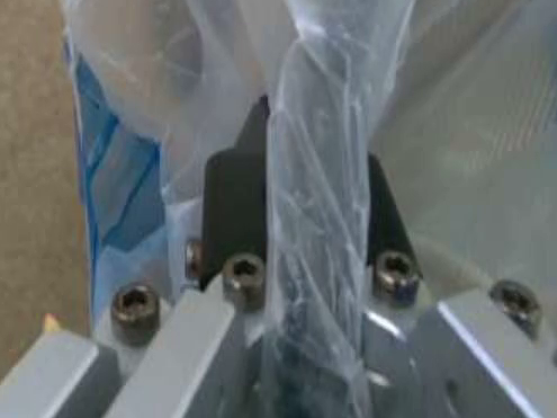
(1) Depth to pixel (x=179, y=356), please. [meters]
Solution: Roughly 0.080 m.
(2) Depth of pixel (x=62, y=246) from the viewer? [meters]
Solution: 0.359 m, roughly.
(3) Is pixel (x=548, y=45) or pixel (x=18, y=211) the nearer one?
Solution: Pixel (x=548, y=45), it seems.
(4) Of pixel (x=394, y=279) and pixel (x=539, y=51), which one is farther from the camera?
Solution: Pixel (x=539, y=51) lies farther out.
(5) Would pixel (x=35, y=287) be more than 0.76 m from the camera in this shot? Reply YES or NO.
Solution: NO
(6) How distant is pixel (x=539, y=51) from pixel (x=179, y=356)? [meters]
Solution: Roughly 0.174 m in a straight line.
